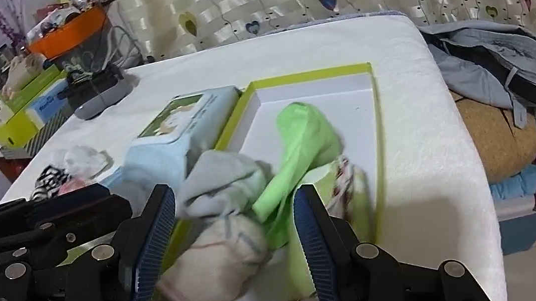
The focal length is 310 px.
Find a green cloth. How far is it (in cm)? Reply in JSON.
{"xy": [312, 144], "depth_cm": 22.6}
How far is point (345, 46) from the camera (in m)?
0.435
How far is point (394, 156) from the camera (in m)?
0.243
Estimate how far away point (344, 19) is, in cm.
51.4
